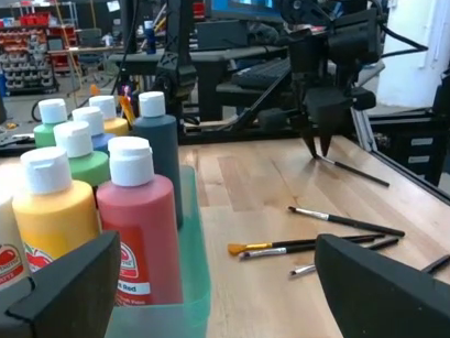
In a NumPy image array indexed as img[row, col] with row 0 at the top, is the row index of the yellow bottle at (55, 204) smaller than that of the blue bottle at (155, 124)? no
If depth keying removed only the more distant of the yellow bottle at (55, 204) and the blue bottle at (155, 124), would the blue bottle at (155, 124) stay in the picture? no
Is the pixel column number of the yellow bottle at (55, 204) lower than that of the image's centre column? yes
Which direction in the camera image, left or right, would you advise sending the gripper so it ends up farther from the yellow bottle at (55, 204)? right
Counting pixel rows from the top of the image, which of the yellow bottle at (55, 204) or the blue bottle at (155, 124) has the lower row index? the blue bottle
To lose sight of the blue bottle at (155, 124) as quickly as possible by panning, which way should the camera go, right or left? right
